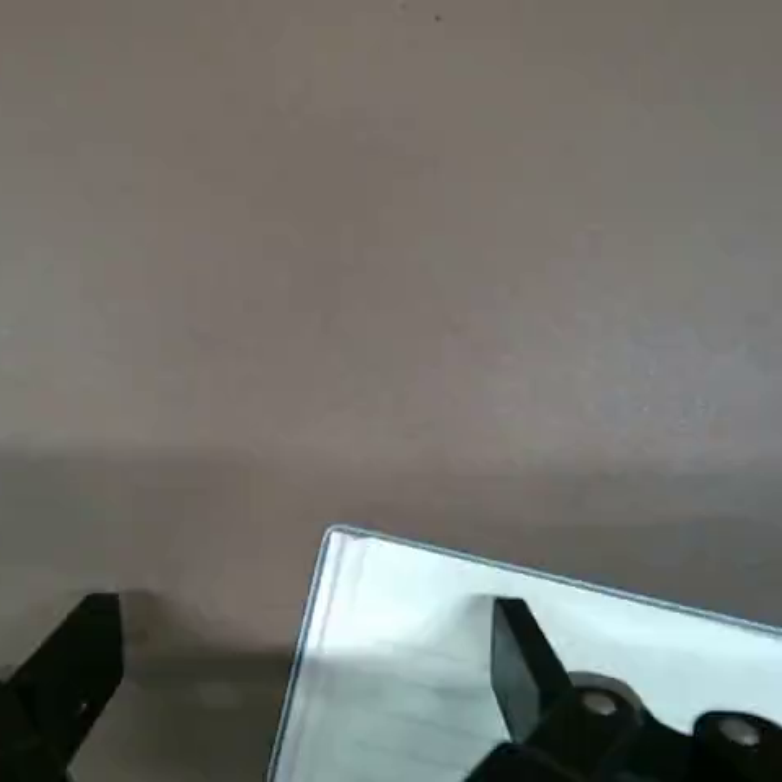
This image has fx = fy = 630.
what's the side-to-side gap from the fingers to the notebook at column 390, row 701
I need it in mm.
right: 19 mm
